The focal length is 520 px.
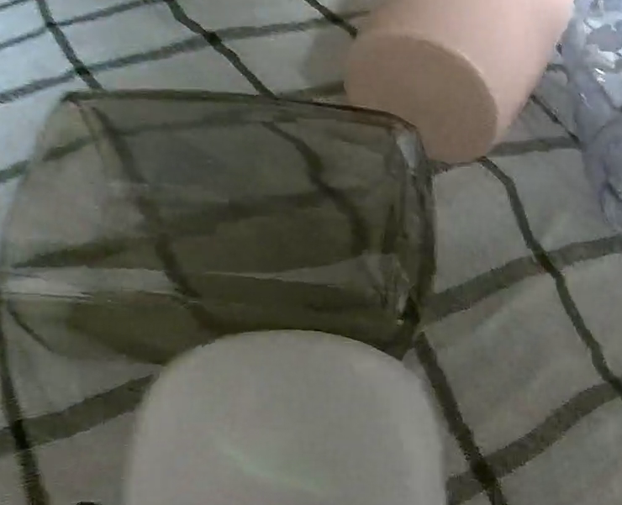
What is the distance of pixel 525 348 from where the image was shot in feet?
0.507

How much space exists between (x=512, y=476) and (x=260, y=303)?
94mm

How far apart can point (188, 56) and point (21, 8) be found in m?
0.127

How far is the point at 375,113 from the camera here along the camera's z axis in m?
0.123

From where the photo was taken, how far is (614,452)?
0.139 m

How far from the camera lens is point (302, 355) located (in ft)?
0.298

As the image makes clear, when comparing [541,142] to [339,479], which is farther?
[541,142]

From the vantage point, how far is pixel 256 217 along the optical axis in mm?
105

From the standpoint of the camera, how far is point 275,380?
0.287ft

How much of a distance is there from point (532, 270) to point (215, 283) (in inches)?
4.69

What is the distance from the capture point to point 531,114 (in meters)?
0.215

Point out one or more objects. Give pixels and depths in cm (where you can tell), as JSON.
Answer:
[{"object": "pink cup", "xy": [455, 33], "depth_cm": 14.9}, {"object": "smoky glass tumbler", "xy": [219, 226]}]

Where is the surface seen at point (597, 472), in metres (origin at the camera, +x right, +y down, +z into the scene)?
(0.093, 0.063, 0.135)

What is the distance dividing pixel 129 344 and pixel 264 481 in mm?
63

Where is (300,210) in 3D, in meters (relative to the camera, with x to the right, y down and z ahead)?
(-0.002, -0.009, 0.106)

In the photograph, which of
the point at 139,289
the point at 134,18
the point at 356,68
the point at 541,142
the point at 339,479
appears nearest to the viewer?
the point at 339,479

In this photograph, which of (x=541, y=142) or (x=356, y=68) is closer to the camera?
(x=356, y=68)

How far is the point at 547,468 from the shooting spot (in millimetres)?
135
